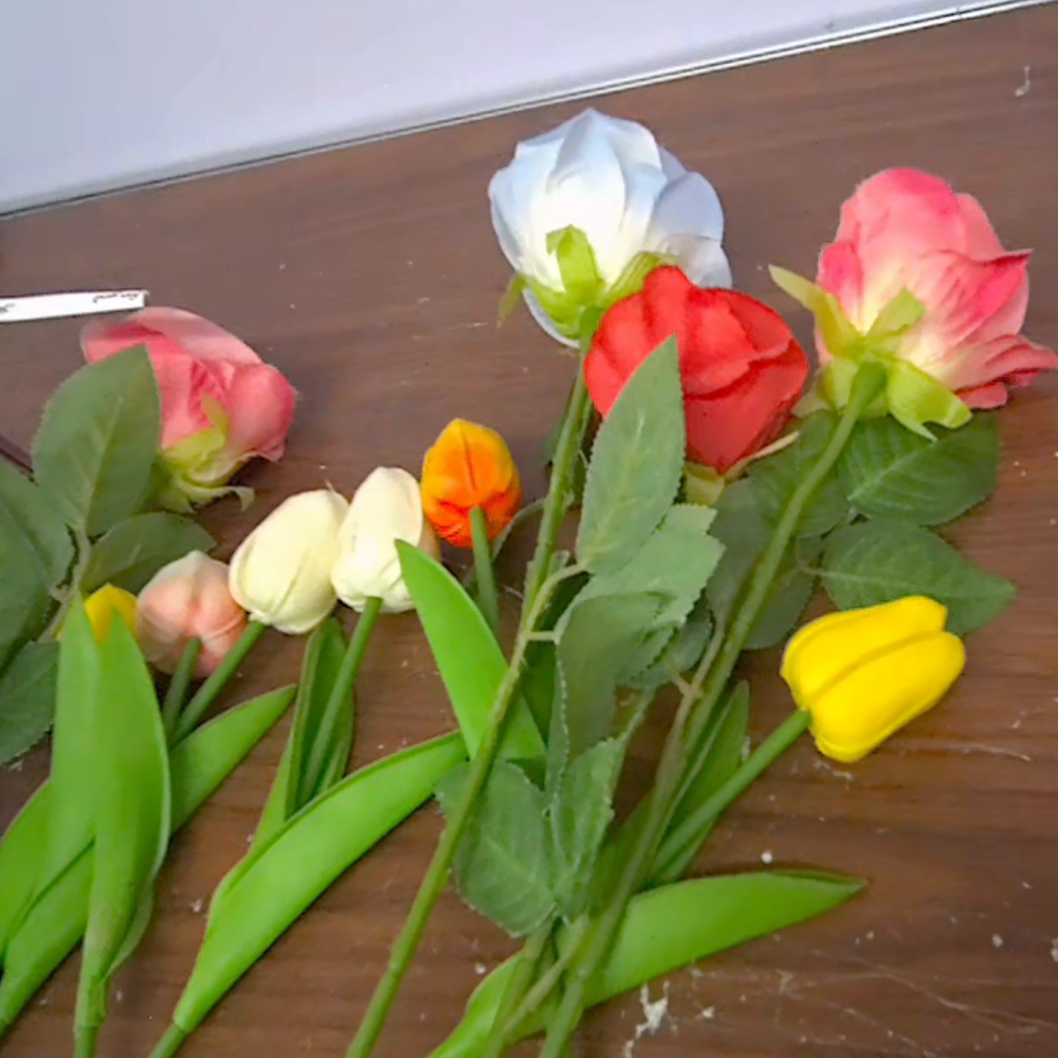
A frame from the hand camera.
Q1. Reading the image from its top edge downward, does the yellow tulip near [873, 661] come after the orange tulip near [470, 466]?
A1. Yes.

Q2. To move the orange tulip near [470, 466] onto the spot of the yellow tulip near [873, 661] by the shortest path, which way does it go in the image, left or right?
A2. Right.

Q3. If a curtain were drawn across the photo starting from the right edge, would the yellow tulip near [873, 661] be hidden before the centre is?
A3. Yes.

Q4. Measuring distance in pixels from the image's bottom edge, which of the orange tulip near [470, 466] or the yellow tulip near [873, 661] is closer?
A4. The yellow tulip.

